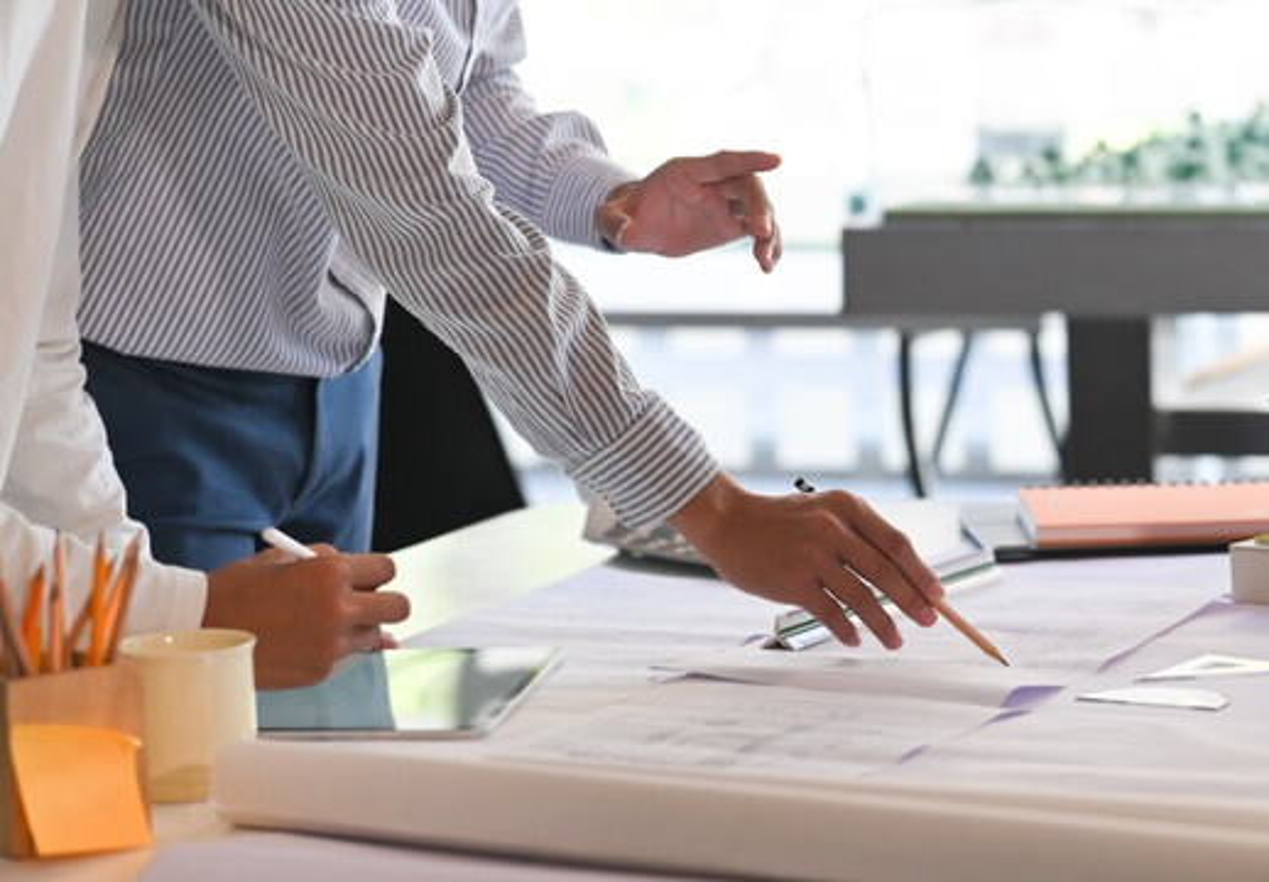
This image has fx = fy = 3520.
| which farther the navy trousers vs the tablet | The navy trousers |
